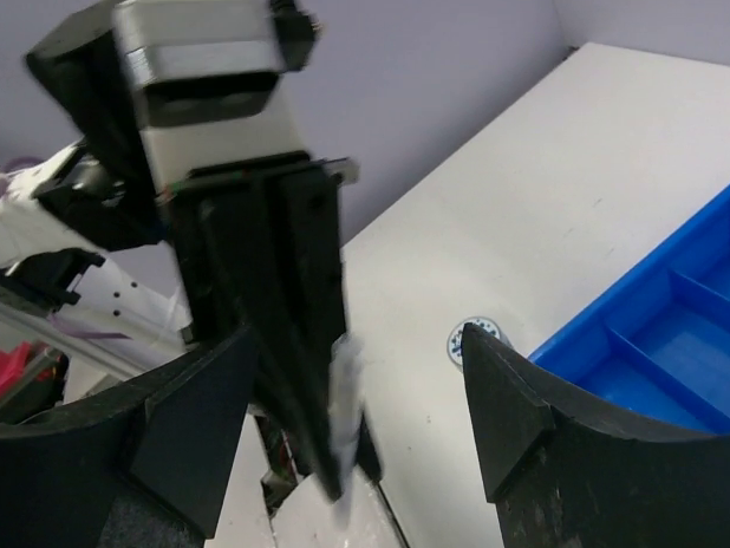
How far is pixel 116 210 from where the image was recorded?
258 mm

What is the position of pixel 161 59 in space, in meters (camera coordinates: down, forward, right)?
(-0.058, 0.125, -0.055)

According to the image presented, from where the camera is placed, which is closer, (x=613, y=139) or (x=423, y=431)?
(x=423, y=431)

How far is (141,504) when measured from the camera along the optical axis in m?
0.077

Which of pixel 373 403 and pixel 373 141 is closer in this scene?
pixel 373 403

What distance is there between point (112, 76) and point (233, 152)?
72 millimetres

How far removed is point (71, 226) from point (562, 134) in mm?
677

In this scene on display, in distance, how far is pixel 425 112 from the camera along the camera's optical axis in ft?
2.730

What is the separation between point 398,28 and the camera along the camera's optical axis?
0.740 meters

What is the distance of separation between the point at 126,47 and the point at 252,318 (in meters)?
0.094

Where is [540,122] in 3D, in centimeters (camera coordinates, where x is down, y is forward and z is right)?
(-25.2, 75.8, 29.1)

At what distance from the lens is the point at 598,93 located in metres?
0.723

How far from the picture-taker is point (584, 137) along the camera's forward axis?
0.686 m

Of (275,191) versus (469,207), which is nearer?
(275,191)

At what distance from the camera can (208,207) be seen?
6.37 inches

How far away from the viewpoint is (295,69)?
0.522 feet

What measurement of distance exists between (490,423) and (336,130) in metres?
0.736

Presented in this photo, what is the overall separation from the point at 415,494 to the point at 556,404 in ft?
1.573

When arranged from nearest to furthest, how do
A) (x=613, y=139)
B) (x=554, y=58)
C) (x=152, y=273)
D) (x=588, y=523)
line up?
(x=588, y=523) < (x=613, y=139) < (x=152, y=273) < (x=554, y=58)

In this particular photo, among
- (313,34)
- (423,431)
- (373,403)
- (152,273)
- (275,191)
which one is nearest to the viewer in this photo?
(313,34)

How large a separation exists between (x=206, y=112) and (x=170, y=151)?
0.070ft

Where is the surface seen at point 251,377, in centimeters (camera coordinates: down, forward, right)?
(3.2, 14.3, -3.5)

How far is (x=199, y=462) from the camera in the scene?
0.335 ft
